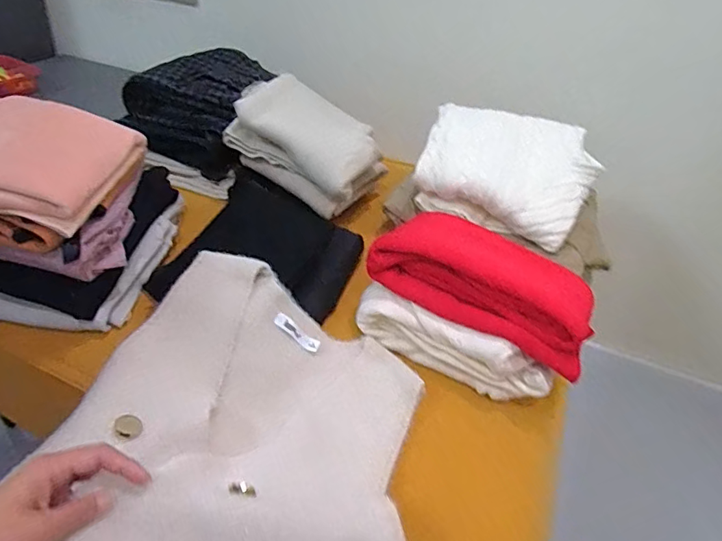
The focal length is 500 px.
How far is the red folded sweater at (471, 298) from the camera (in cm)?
59.6
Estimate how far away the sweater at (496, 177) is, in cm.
74.7
